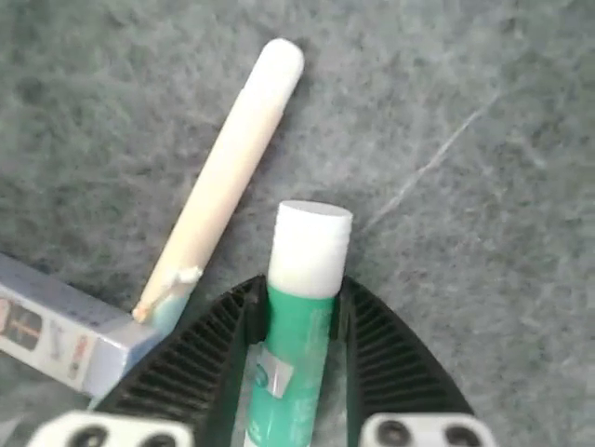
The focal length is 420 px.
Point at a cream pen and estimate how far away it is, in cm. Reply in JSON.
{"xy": [228, 177], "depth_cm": 11.2}
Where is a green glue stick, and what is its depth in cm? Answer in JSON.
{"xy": [296, 339], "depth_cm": 11.0}
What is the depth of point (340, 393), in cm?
13.4
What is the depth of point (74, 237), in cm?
12.4
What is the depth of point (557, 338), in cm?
13.1
